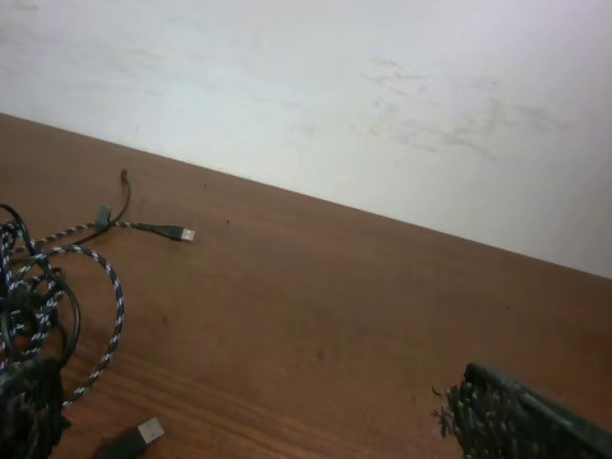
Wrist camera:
(1) Which of the plain white wall at [371, 103] and the spot at [399, 296] is the camera farther from? Tell me briefly.
Solution: It would be the plain white wall at [371, 103].
(2) Tell me how far into the scene the spot at [152, 152] sits, measured from the camera. Round it. Tell me briefly.
Solution: Looks like 64 centimeters.
(3) The spot at [250, 408] or the spot at [529, 283], which one's closer? Tell me briefly.
Solution: The spot at [250, 408] is closer.
(4) What is the depth value of the spot at [606, 198]? Round it. Tell me briefly.
Solution: Estimated at 58 centimeters.
